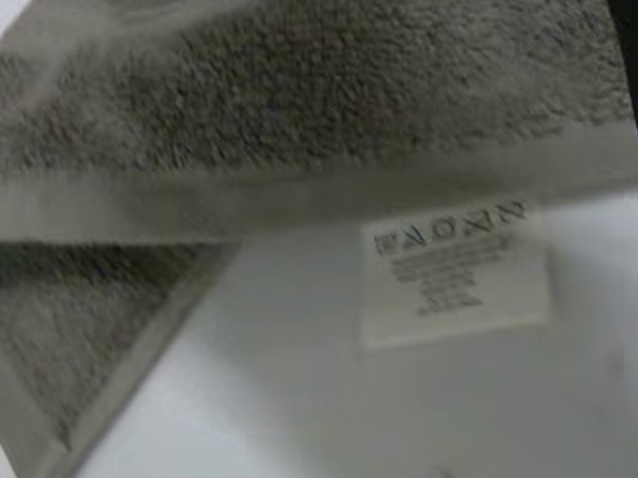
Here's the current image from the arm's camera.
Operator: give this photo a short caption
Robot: grey towel with a white care label
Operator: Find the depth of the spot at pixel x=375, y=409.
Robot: 7.2 inches.
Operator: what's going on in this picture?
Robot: a blurry close-up shows a greyish terry cloth towel with a white care tag hanging from its edge, over a smooth pale surface.
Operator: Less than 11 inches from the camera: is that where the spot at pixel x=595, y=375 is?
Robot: Yes.
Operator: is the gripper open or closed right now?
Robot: i can't tell, since the gripper's jaws aren't clearly visible in this photo.
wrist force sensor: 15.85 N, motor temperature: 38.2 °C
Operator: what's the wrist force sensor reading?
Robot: 15.85 N
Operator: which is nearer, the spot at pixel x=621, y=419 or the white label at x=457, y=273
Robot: The spot at pixel x=621, y=419.
